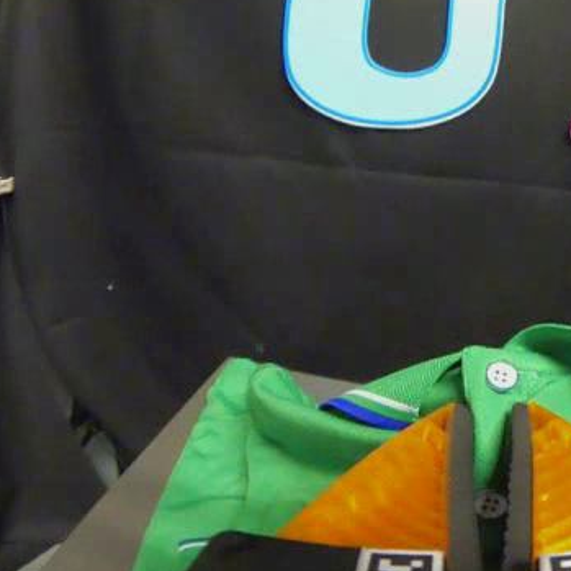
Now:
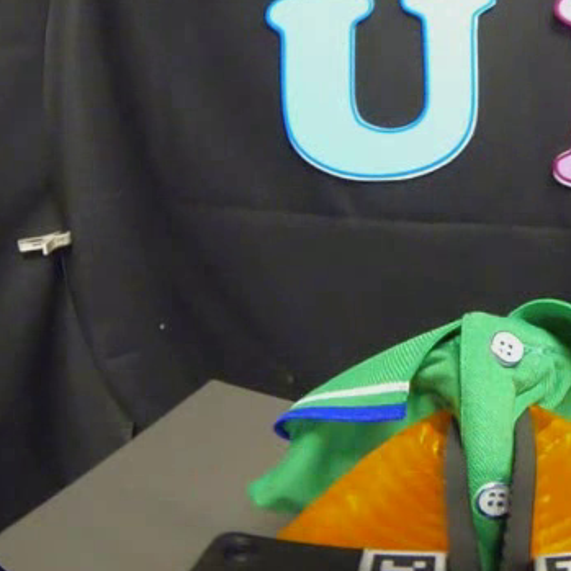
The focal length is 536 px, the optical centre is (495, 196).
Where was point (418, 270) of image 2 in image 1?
[415, 228]
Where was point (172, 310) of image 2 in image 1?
[125, 268]
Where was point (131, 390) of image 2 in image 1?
[73, 360]
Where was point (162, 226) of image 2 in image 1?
[122, 173]
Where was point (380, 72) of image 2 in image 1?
[398, 12]
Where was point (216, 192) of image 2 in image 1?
[191, 135]
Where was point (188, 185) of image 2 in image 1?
[158, 127]
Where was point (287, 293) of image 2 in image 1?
[262, 251]
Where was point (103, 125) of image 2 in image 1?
[65, 56]
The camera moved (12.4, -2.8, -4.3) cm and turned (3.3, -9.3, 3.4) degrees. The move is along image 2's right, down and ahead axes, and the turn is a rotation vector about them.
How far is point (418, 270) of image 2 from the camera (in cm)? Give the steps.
In image 1: (415, 228)
Lens distortion: too large to triangulate
Estimated depth ≈ 75.5 cm
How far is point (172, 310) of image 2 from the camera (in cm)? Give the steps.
In image 1: (125, 268)
Lens distortion: too large to triangulate
Estimated depth ≈ 84.2 cm
